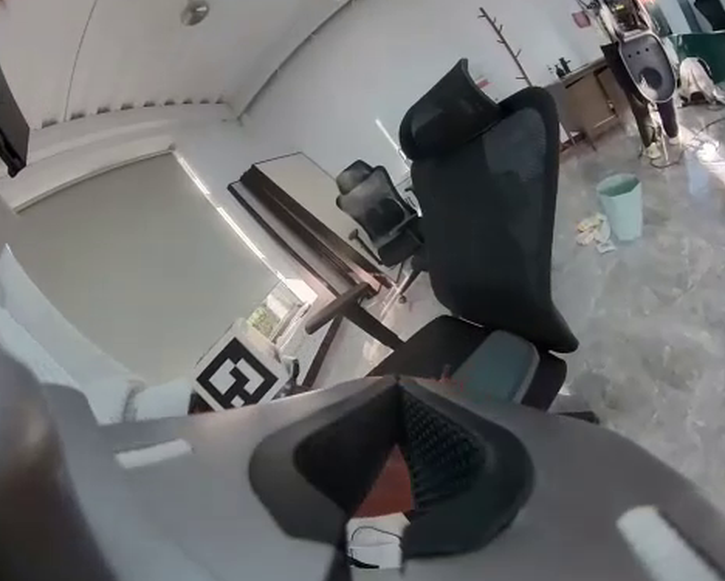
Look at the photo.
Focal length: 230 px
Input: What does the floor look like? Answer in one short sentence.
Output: The floor is shiny and grey with a marbled pattern.
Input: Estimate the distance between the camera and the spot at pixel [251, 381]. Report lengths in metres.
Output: 0.20 meters
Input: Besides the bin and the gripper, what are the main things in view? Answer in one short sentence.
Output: There are black office chairs, a white box with a black square marker, a brown desk and a coat stand.
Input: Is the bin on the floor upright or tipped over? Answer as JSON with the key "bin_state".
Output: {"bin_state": "upright"}
